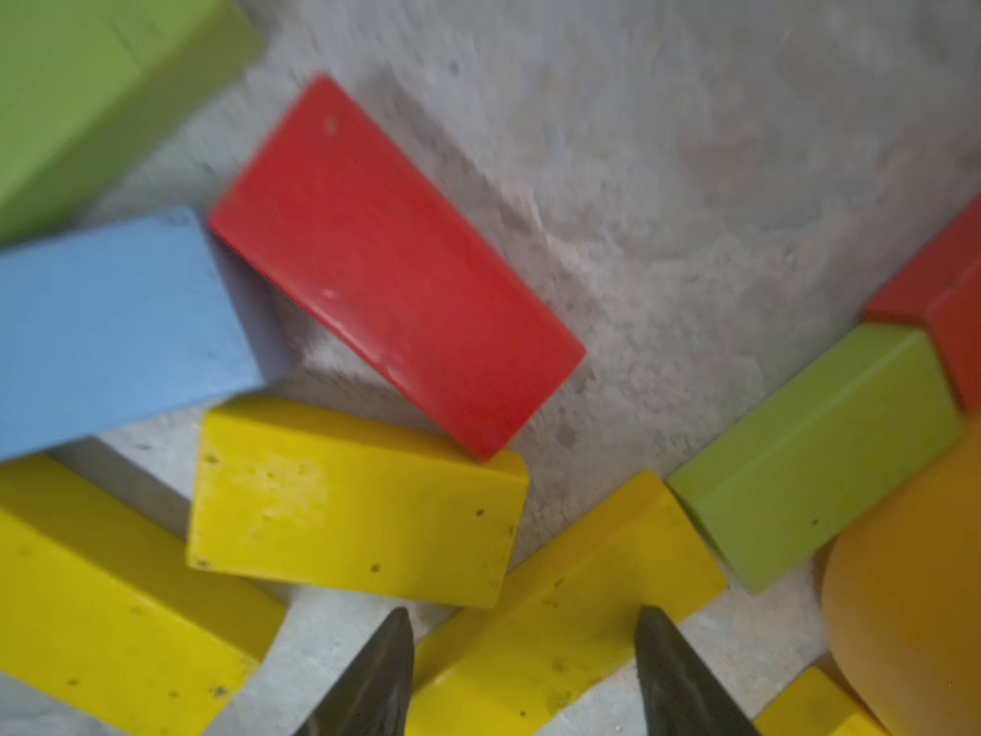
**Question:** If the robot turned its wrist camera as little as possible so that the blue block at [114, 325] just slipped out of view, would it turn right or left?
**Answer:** right

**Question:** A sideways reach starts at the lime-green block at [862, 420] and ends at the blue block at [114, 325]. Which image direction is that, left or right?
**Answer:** left

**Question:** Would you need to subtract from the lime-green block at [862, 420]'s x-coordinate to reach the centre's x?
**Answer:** yes

